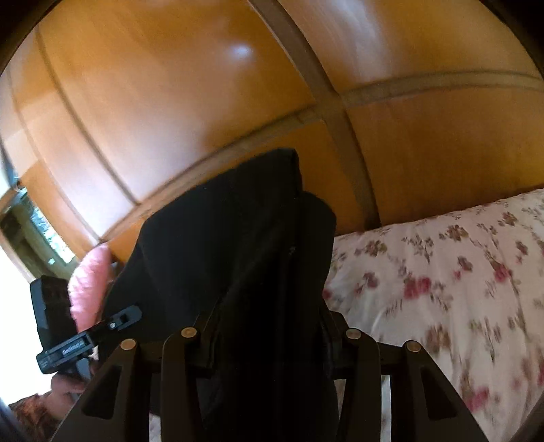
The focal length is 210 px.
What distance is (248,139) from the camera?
7.62 inches

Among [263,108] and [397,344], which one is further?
[263,108]

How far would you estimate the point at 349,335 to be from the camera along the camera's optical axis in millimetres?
73

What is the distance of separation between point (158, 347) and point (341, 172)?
0.20 meters

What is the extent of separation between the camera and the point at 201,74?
0.495 ft

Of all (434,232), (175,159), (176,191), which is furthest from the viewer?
(176,191)

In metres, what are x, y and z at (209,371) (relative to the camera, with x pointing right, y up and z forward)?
(-0.021, -0.048, 0.061)

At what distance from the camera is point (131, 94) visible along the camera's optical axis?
0.564 ft

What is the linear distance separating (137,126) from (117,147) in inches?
2.78

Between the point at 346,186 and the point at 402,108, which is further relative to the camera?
the point at 346,186

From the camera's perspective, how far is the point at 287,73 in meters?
0.14

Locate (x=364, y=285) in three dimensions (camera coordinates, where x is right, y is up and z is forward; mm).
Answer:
(85, -45, 172)

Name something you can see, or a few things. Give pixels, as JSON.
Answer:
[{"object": "pink pillow", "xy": [90, 282]}, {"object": "window", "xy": [34, 231]}, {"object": "pants", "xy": [238, 238]}]

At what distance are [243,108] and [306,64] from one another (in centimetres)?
7.3

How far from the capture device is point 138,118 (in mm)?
196

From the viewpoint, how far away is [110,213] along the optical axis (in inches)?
14.60

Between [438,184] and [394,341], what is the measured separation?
0.16 m

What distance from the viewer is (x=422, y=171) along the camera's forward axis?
0.521 feet
